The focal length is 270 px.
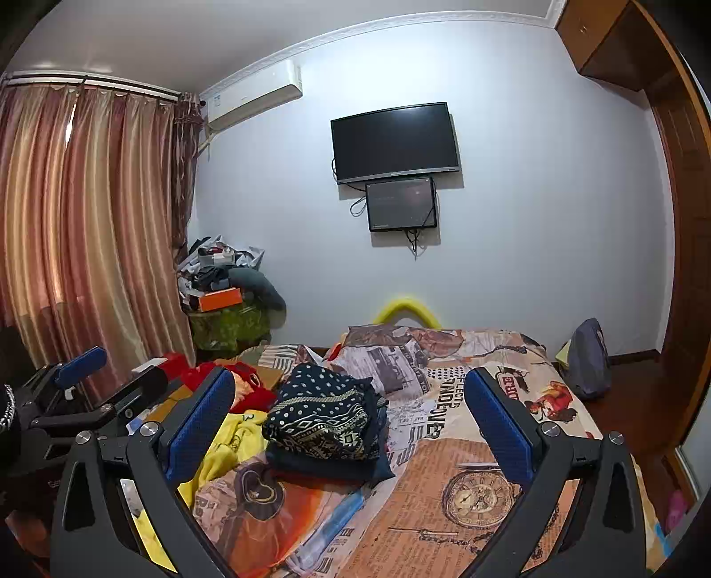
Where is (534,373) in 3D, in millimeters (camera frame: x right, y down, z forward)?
(524, 224, 625)

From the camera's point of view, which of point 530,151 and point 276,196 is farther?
point 276,196

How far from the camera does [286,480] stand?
0.490 meters

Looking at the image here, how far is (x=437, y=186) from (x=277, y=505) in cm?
149.4

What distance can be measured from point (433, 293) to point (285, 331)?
3.433ft

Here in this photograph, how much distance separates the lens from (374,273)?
5.230ft

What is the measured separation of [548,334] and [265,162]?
2.080m

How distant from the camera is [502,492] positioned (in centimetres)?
31.3

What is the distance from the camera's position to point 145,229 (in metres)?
1.330

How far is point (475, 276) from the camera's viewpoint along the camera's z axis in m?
1.388

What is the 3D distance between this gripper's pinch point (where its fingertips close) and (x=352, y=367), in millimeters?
650

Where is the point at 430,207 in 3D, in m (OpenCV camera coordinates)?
(0.423, -0.439, 1.324)

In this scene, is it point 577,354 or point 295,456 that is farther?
point 577,354

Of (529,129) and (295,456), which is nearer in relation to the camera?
(295,456)

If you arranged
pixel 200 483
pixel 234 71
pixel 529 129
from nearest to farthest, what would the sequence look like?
pixel 200 483 → pixel 529 129 → pixel 234 71

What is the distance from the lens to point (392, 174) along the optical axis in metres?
1.343

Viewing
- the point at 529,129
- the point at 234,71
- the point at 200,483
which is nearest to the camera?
the point at 200,483

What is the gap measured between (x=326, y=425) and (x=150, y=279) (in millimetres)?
1508

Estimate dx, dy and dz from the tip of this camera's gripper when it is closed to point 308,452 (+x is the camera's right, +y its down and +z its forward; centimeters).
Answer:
(-7.8, 27.5, 34.7)

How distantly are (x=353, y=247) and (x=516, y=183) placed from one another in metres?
1.008

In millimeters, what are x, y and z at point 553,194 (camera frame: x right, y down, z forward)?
(1110, -533, 1111)

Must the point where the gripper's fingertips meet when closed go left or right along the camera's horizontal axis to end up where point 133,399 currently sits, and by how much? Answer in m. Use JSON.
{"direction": "left", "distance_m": 0.133}

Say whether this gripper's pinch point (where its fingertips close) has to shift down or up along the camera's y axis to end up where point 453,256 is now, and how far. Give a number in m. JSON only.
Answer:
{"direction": "up", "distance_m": 0.239}

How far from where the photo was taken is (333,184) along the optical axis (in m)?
1.537

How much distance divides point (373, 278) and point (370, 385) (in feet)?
3.325

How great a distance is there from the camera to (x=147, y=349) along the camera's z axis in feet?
4.372

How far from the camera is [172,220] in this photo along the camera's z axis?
64.27 inches
